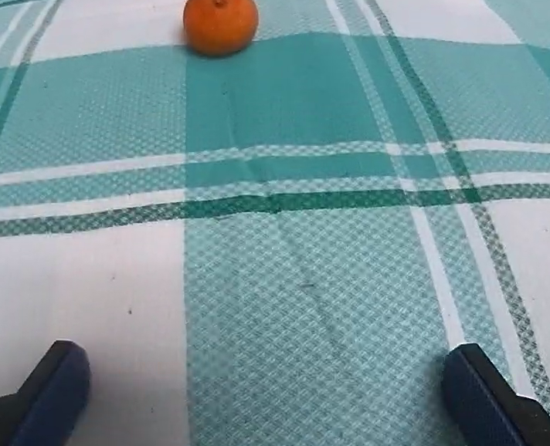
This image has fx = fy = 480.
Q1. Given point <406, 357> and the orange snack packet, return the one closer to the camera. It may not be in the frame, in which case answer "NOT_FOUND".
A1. NOT_FOUND

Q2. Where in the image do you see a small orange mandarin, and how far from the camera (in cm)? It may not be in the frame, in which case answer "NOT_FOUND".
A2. <221, 18>, 18.1 centimetres

